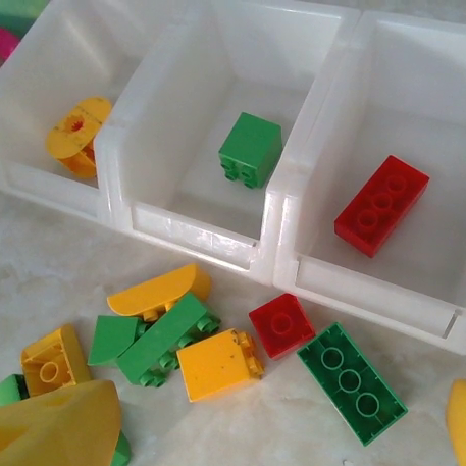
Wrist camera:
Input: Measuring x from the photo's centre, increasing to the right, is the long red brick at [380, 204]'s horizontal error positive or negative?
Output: positive
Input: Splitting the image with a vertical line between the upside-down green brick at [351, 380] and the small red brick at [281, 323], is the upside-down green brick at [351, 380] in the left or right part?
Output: right
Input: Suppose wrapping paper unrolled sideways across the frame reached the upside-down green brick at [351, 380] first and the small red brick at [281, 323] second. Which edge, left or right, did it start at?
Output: right
